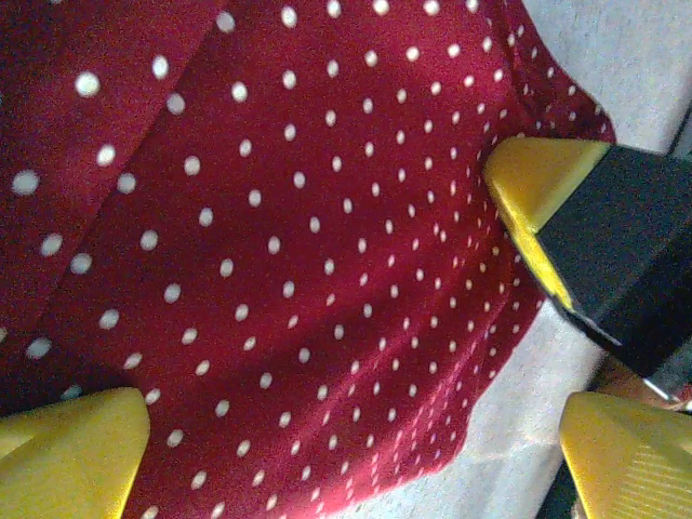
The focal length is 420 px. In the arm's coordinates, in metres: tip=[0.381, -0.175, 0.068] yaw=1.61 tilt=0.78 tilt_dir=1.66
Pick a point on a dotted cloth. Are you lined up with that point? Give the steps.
Dotted cloth: pixel (270, 238)
Spot straight below the gripper: (268, 349)
Gap right in the image ≈ 0.005 m
Gap up in the image ≈ 0.031 m
Image right, in the arm's axes = (cos(yaw), sin(yaw)) = (cos(1.61), sin(1.61)) = (-0.039, 0.999)
Image up, in the arm's axes = (-sin(yaw), cos(yaw)) = (-0.999, -0.039)
Move = gap right × image right + gap up × image up = 0.005 × (-0.039, 0.999) + 0.031 × (-0.999, -0.039) = (-0.031, 0.004) m
Target = tip + move = (0.381, -0.175) + (-0.031, 0.004) = (0.350, -0.171) m
Length of the move = √((-0.031)² + 0.004²) = 0.031 m
Lined up (within 0.02 m)? 0.031 ≥ 0.02, so no
